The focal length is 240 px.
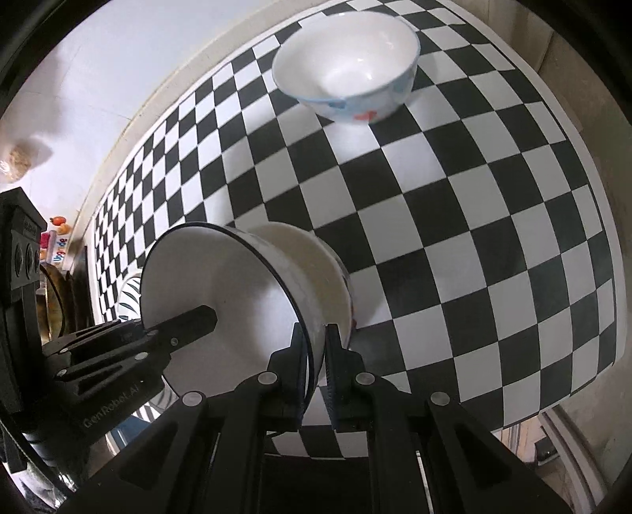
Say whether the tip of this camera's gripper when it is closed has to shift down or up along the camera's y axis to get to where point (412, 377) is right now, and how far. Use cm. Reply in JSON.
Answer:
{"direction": "down", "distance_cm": 5.2}

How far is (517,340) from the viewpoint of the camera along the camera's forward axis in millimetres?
137

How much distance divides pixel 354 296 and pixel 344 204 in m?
0.075

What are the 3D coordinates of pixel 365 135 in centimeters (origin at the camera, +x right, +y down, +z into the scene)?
(4.5, -11.5, 18.6)

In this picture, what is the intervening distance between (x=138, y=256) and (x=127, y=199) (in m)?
0.132

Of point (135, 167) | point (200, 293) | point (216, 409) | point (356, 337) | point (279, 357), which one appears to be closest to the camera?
point (216, 409)

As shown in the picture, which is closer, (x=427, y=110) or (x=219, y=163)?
(x=427, y=110)

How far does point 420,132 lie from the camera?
0.167 metres

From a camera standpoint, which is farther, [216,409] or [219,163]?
[219,163]

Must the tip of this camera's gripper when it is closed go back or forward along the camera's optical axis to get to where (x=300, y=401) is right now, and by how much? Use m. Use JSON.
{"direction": "back", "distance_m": 0.057}

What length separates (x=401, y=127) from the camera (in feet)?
0.566

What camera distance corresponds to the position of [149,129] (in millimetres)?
329

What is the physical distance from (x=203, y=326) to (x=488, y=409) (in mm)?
240

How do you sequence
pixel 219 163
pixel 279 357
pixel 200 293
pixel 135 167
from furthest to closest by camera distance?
pixel 135 167 → pixel 219 163 → pixel 200 293 → pixel 279 357

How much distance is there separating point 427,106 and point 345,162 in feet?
0.307

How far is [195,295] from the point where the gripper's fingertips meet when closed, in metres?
0.089

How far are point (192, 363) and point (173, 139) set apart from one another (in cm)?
32.8

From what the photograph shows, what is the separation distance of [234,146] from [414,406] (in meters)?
0.282

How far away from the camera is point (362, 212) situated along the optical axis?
18.9 cm

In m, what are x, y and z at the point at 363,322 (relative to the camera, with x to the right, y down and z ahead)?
(0.040, 0.042, 0.189)

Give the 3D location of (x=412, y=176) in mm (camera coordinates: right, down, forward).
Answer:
(78, -73, 172)

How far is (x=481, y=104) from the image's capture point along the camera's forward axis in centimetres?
14.0

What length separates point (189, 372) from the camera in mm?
145

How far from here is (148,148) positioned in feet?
1.063

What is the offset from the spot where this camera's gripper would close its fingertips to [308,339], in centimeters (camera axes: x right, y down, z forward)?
(-0.3, -0.6, -2.7)

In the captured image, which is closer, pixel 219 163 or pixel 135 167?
pixel 219 163

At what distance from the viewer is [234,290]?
15.8cm
